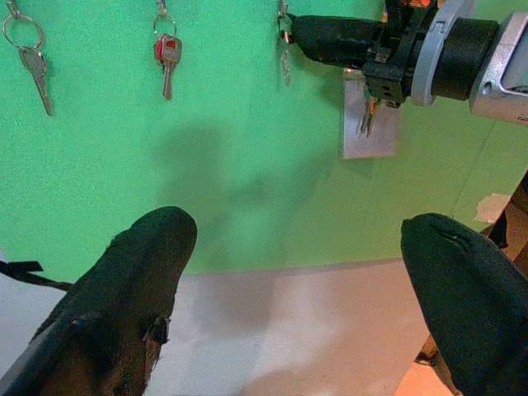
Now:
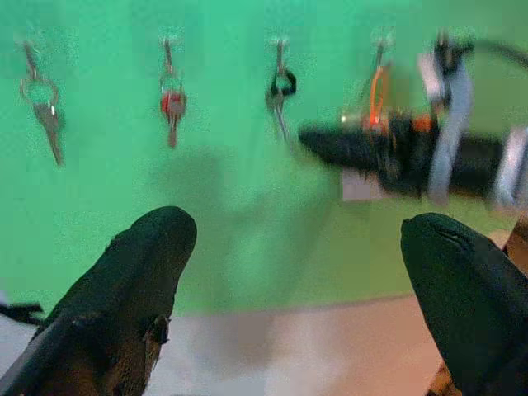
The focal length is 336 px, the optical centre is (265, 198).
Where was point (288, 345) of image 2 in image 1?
[287, 306]
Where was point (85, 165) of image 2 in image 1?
[77, 116]
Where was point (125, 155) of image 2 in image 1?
[119, 106]
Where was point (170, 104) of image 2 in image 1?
[164, 51]
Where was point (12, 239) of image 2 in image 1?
[5, 196]
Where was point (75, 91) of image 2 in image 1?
[63, 34]
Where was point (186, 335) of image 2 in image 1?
[185, 296]
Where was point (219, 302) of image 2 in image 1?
[217, 262]
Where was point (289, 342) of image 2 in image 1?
[288, 304]
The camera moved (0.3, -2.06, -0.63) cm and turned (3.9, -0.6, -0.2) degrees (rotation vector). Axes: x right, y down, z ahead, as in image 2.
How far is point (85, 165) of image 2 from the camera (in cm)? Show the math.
Match in image 1: (77, 116)
Lens distortion: small
With the camera's turn undone = (77, 116) rotated by (-3.9, 0.6, 0.2) degrees = (84, 140)
Disparity in y = 140 - 165 = -25 px
Pixels from centre = 140 - 198 = -58 px
Depth = (focal length * move down - pixels from centre * move ahead) / disparity = (336 * (-2.06) - (-58) * (-0.63)) / (-25) = (-692.16 - 36.54) / (-25) = -728.7 / (-25) = 29.1 cm
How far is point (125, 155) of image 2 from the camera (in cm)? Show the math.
Match in image 1: (119, 106)
Lens distortion: small
With the camera's turn undone = (119, 106) rotated by (-3.9, 0.6, 0.2) degrees = (126, 130)
Disparity in y = 130 - 155 = -25 px
Pixels from centre = 130 - 198 = -68 px
Depth = (focal length * move down - pixels from centre * move ahead) / disparity = (336 * (-2.06) - (-68) * (-0.63)) / (-25) = (-692.16 - 42.84) / (-25) = -735 / (-25) = 29.4 cm
